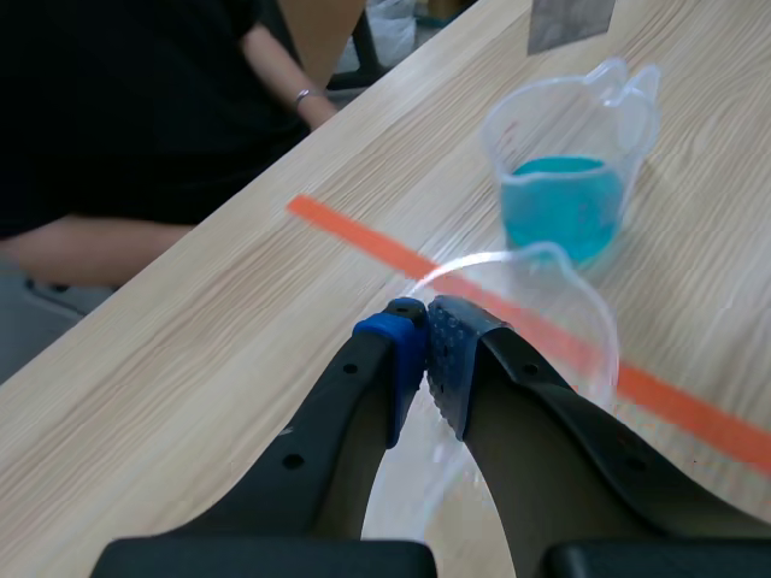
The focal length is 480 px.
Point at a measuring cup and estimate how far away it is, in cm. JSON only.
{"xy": [569, 141], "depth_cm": 32.5}
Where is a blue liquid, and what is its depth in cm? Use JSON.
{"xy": [574, 213], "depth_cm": 27.5}
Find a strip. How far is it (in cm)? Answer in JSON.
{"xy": [729, 434], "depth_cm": 23.4}
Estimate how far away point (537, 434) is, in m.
0.08
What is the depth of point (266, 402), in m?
0.31
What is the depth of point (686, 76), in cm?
40.6
